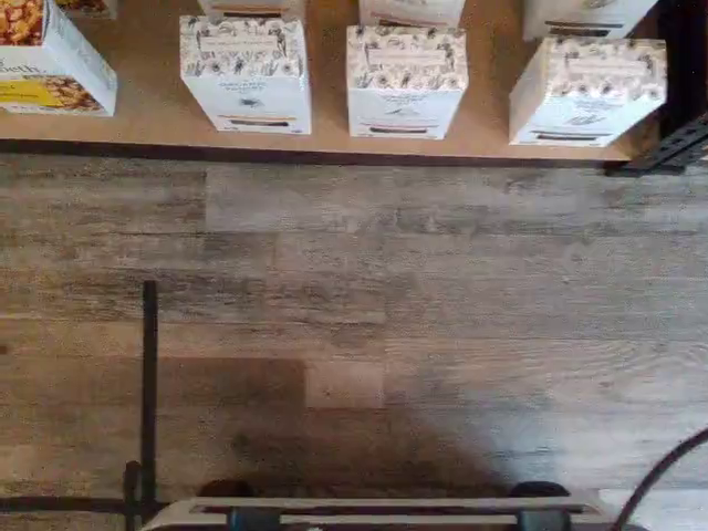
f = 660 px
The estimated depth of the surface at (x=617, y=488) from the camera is 0.893 meters.
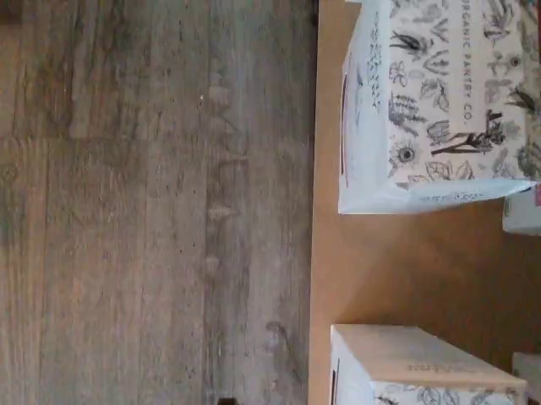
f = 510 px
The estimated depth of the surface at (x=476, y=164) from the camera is 0.209 meters.
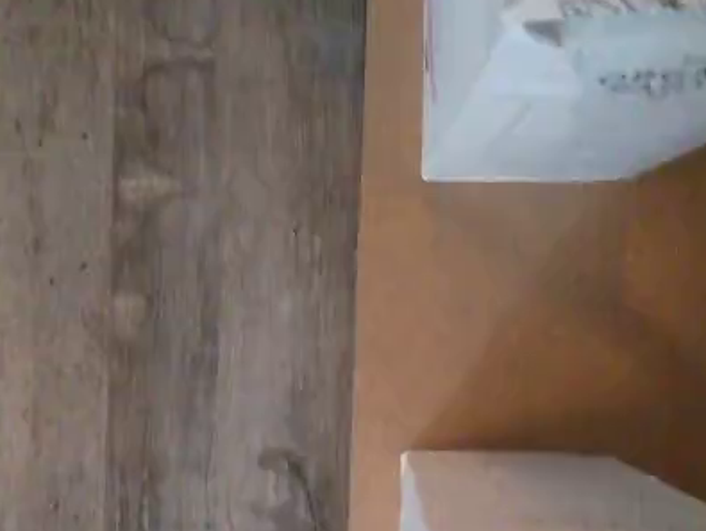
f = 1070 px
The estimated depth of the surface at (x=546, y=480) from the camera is 0.262 meters.
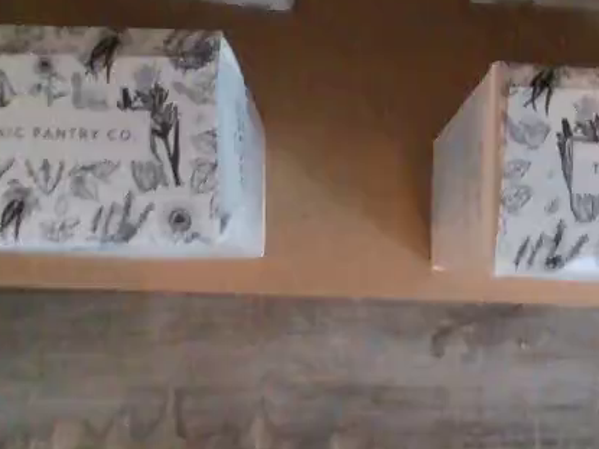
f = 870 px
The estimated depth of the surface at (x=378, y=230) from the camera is 0.437 meters.
